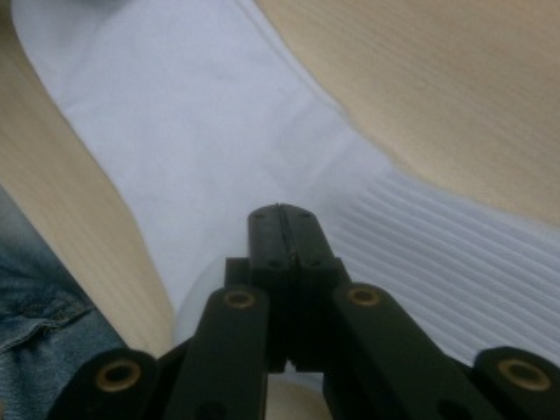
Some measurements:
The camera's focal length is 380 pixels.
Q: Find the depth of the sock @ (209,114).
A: roughly 144 millimeters
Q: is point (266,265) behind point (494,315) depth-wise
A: no
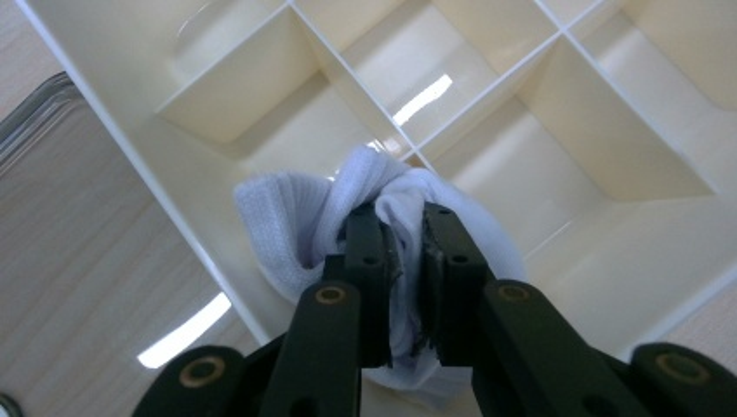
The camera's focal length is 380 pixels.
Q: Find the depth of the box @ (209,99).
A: roughly 131 millimeters
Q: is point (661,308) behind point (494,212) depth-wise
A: no
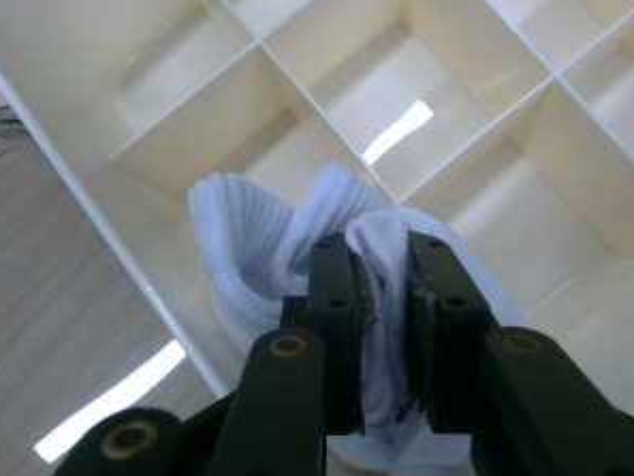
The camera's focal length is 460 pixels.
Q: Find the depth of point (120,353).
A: roughly 181 millimeters
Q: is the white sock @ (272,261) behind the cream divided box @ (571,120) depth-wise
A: no
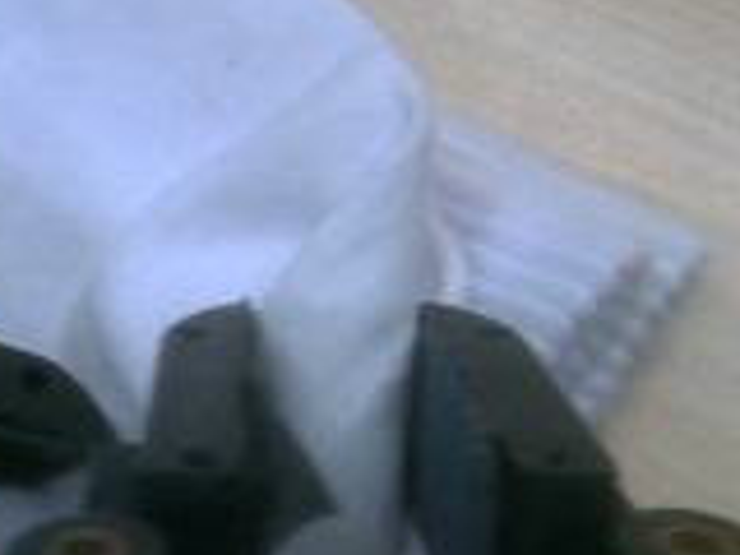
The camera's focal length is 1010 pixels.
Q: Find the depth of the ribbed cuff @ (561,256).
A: roughly 125 millimeters
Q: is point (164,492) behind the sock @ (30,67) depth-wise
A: no
